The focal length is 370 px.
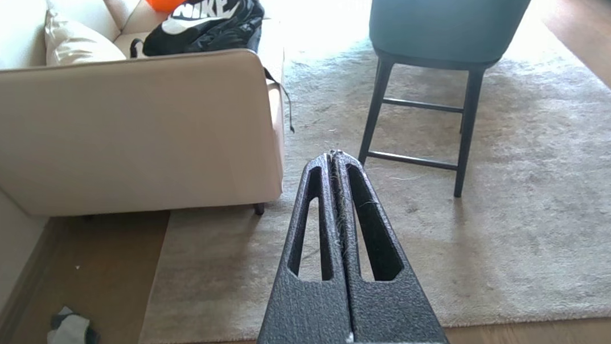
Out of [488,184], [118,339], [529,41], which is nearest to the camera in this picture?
[118,339]

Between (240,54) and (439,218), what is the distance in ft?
2.846

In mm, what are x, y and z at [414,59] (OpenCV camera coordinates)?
(299, -309, 1017)

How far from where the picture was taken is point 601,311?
1.045 m

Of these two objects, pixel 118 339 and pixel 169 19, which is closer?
pixel 118 339

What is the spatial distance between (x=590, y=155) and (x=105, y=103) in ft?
5.574

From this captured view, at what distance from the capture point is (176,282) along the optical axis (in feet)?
3.795

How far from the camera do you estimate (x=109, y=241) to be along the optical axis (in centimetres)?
128.9

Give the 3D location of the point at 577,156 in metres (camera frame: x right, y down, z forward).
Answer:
(1.067, -0.061, 1.438)

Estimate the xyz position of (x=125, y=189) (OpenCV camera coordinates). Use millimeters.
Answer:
(-548, 56, 1105)

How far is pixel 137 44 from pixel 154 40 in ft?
0.289

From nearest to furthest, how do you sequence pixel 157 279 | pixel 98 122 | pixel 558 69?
pixel 98 122 < pixel 157 279 < pixel 558 69

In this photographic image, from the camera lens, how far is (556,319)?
103.1 centimetres

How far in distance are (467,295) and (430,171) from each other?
499mm

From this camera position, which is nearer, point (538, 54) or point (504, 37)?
point (504, 37)

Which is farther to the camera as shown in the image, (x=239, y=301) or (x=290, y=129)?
(x=290, y=129)

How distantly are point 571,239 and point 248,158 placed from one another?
108.1 centimetres

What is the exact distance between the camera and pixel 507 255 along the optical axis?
1.165 m

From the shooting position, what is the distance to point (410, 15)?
94.1 centimetres

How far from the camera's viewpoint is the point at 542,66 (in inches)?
73.24

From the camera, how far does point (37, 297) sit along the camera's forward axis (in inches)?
45.49

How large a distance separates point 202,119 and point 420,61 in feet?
1.995

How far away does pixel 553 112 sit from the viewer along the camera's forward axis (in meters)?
1.620
